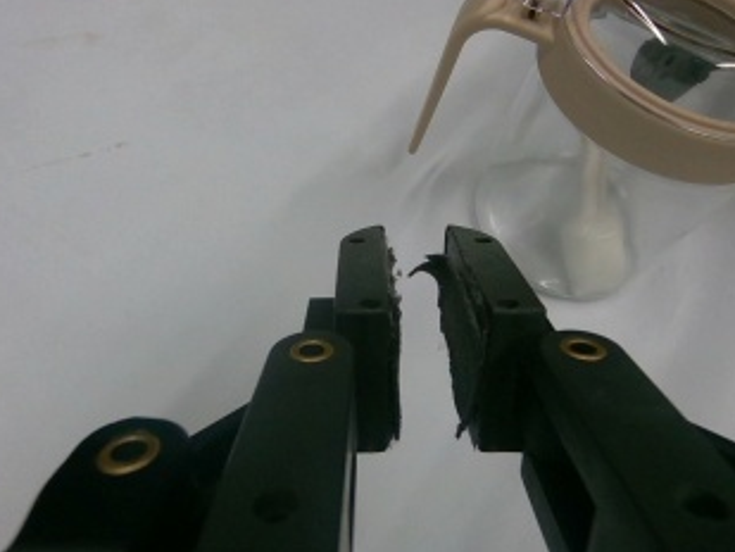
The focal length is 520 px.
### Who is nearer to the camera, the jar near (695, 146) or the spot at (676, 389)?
jar near (695, 146)

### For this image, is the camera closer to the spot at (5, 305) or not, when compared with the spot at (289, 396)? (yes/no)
No.

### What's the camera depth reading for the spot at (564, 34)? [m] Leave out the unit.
0.136

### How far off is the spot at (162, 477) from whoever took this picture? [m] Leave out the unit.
0.056

